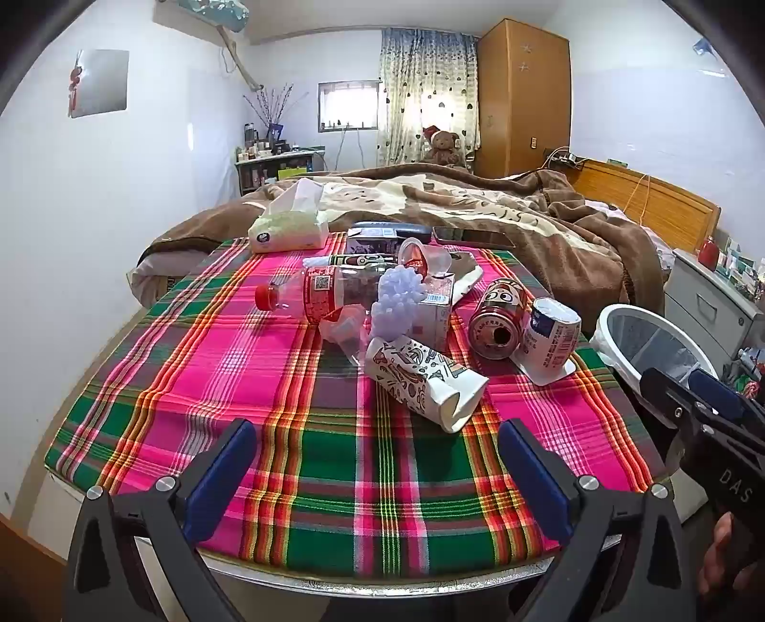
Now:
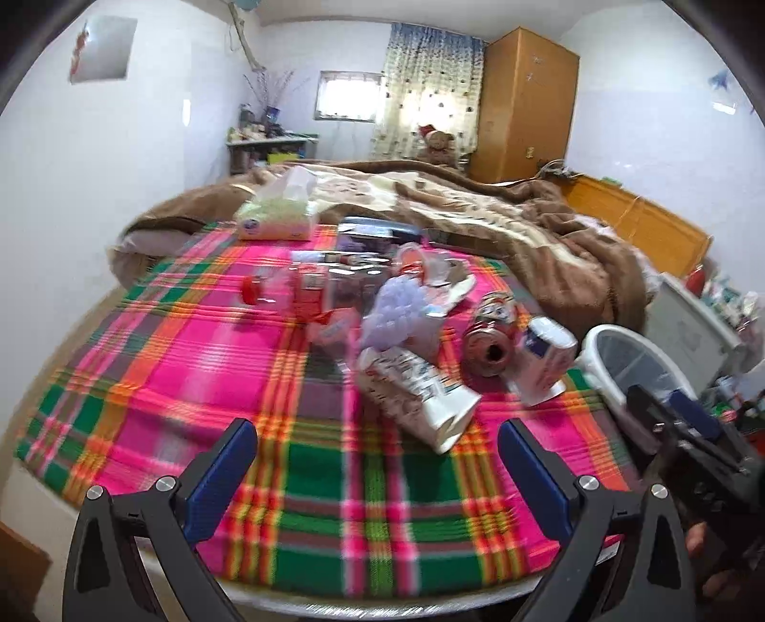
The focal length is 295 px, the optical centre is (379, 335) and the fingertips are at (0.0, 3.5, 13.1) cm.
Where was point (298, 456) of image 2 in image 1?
[312, 442]
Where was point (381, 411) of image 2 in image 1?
[392, 397]
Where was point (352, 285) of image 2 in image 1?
[361, 285]
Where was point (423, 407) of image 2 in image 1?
[426, 386]
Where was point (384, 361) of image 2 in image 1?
[389, 349]
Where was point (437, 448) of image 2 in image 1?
[446, 428]
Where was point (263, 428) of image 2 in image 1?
[278, 419]
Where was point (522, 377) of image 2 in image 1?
[530, 357]
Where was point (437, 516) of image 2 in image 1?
[449, 494]
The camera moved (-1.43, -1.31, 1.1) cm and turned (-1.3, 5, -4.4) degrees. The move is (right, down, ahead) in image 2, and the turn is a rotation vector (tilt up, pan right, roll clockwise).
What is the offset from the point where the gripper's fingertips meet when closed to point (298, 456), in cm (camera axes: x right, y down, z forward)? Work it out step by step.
Match in image 1: (312, 442)
Lens distortion: too large to triangulate
Estimated depth ≈ 17.4 cm
Right of the camera ≈ -5.2 cm
Down from the camera ≈ 7.8 cm
Offset = (right, down, depth) - fingertips = (-5.2, 7.8, 17.4) - (0.0, 3.5, 13.1) = (-5.2, 4.3, 4.3) cm
Is that point where the fingertips would close? no
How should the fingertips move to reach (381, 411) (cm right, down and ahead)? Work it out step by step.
Match in image 1: (392, 397)
Lens distortion: small
With the camera's turn undone = (392, 397) rotated by (1.3, -5, 4.4) degrees = (362, 390)
Parallax in y = 390 - 411 = -21 px
Pixels from centre = 390 - 335 = 55 px
Depth = (focal length * move down - pixels from centre * move ahead) / parallax = (295 * (-1.31) - 55 * 1.1) / (-21) = (-386.45 - 60.5) / (-21) = -446.95 / (-21) = 21.3 cm
Right of the camera ≈ 0.2 cm
Down from the camera ≈ 5.6 cm
Offset = (right, down, depth) - fingertips = (0.2, 5.6, 21.3) - (0.0, 3.5, 13.1) = (0.2, 2.1, 8.2) cm
Is that point where the fingertips would close? no
